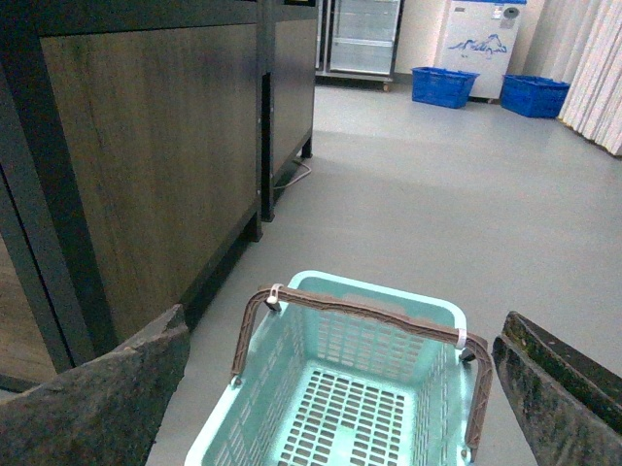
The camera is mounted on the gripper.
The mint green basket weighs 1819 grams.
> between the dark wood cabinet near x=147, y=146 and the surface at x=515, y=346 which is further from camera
dark wood cabinet near x=147, y=146
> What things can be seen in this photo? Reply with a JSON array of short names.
["mint green basket", "brown basket handle", "dark wood panels", "blue baskets", "white cabinet", "grey floor", "gripper fingers"]
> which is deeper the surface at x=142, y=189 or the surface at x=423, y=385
surface at x=423, y=385
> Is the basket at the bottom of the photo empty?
Yes, it looks empty.
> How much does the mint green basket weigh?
The mint green basket weighs 1819 grams.
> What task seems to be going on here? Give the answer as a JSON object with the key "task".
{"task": "reaching towards or handling a shopping basket"}
